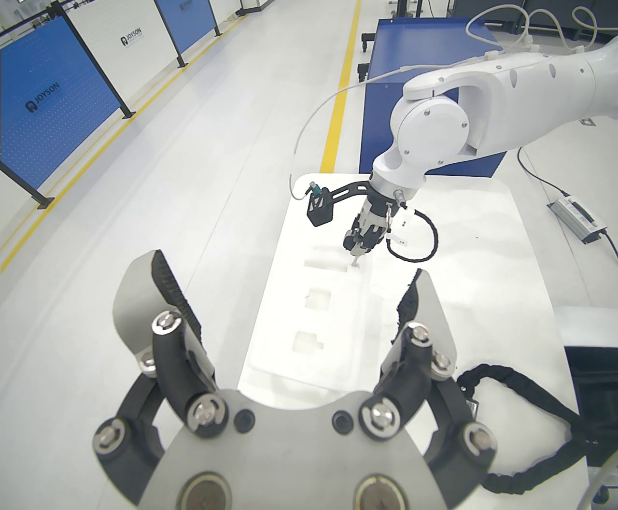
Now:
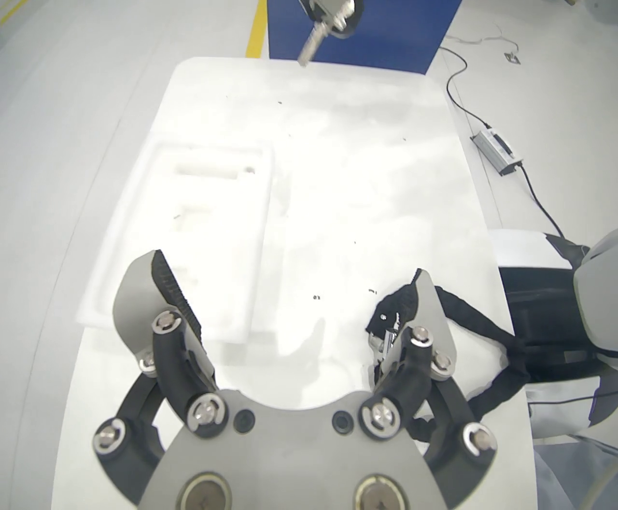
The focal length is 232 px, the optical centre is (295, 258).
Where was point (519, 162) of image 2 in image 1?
[603, 230]
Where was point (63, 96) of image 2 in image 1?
[187, 175]
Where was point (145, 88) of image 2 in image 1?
[248, 171]
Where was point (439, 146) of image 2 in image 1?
[509, 243]
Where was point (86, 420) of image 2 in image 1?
hidden
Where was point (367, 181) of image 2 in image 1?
[446, 273]
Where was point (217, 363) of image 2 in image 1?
hidden
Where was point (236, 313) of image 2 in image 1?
[352, 372]
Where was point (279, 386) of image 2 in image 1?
hidden
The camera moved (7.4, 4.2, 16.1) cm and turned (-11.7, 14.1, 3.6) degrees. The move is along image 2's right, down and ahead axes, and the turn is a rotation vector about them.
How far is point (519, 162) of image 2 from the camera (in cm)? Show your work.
Match in image 1: (603, 230)
Lens distortion: too large to triangulate
Estimated depth ≈ 116.8 cm
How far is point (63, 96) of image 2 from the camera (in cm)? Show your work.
Match in image 1: (187, 175)
Lens distortion: too large to triangulate
Estimated depth ≈ 124.1 cm
